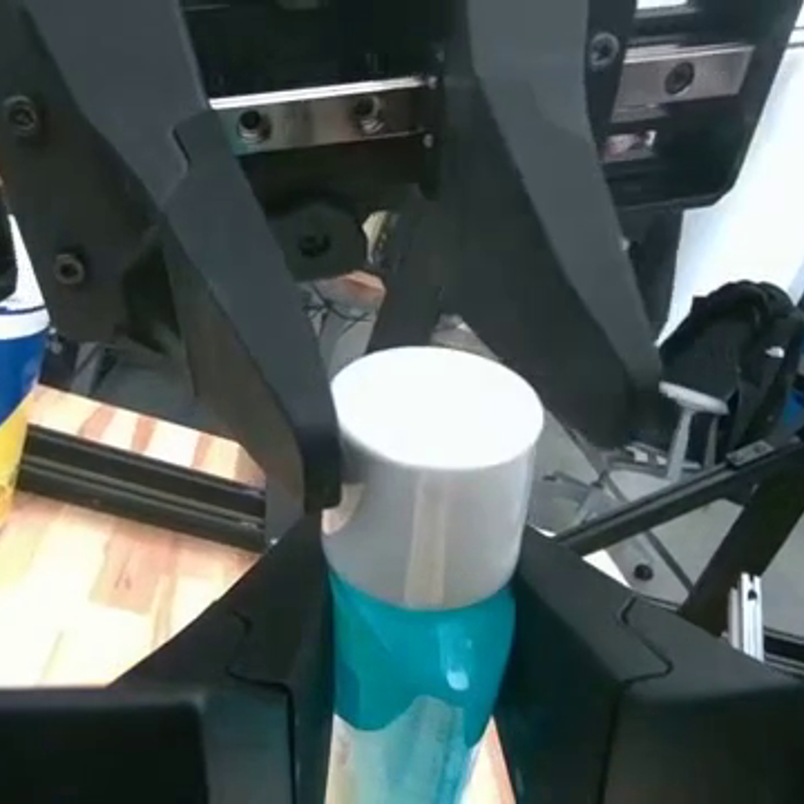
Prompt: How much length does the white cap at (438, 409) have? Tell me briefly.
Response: Roughly 2.8 centimetres at its longest.

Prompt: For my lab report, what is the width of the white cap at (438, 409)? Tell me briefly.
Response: 1.8 centimetres or so.

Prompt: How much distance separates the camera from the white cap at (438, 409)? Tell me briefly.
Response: Close to 7.2 centimetres.

